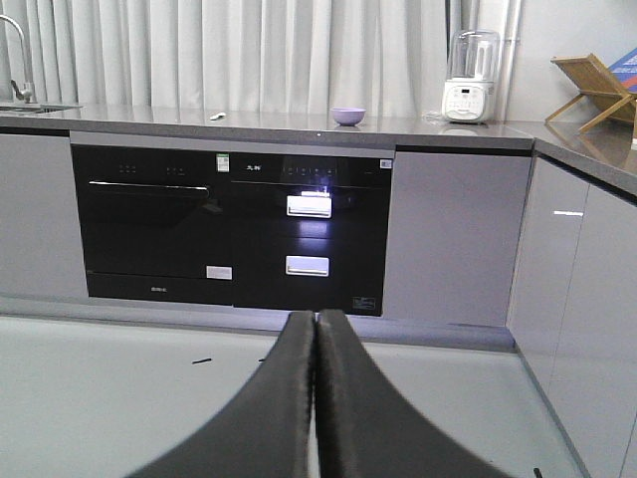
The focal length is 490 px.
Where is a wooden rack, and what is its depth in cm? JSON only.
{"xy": [597, 85], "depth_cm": 190.0}
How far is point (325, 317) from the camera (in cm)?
11.4
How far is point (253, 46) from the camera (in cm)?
224.4
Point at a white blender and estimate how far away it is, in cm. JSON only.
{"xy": [471, 77], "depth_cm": 201.2}
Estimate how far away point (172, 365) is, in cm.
174.0
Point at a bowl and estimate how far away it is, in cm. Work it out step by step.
Pixel: (348, 115)
Endpoints: (332, 117), (363, 117)
Apparent span = 363 - 332 = 31 px
Actual span ≈ 11.4 cm
Depth = focal length · actual span / apparent span = 490 · 11.4 / 31 = 180.2 cm
